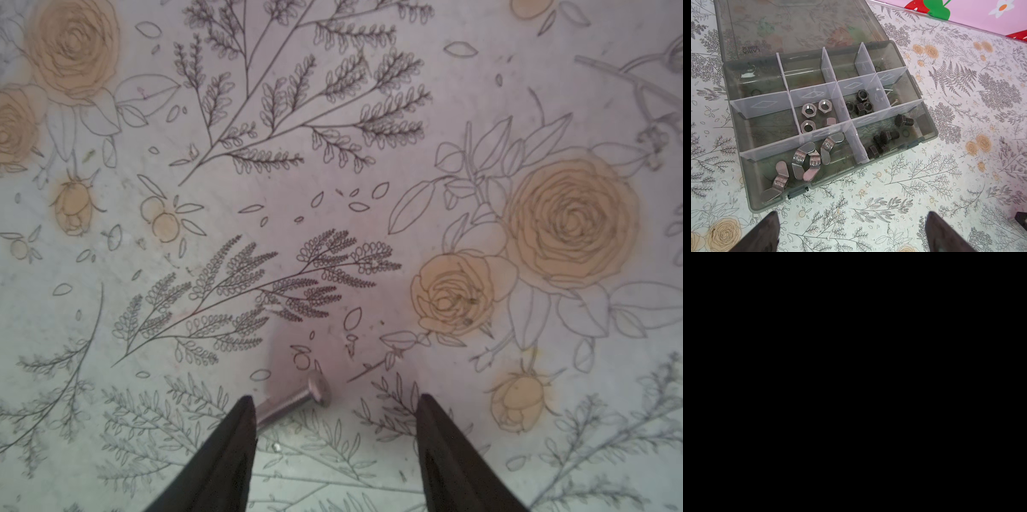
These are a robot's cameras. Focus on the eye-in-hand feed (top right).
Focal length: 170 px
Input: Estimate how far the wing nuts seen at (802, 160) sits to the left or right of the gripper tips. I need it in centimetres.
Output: left 8 cm
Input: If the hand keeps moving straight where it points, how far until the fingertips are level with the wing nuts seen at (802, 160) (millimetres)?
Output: 134 mm
